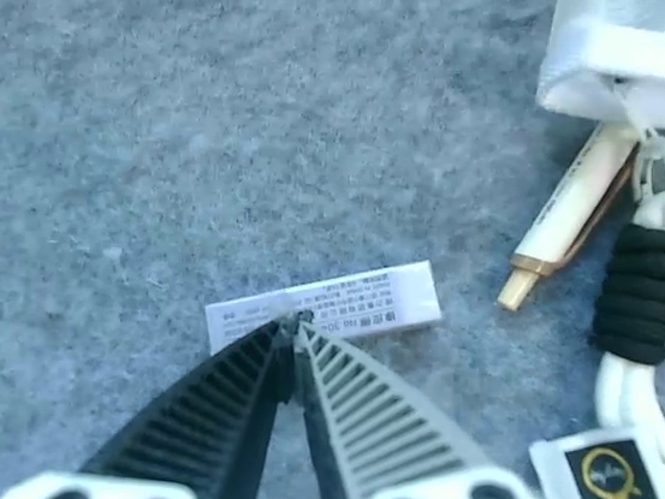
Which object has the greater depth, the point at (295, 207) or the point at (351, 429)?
the point at (295, 207)
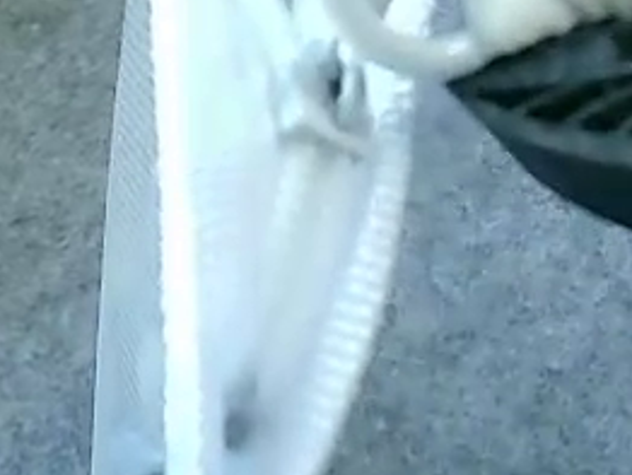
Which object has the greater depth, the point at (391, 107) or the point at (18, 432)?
the point at (18, 432)
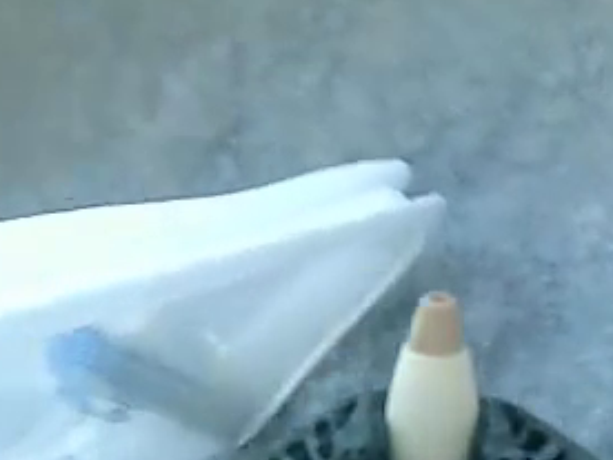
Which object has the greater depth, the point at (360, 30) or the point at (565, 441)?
the point at (360, 30)
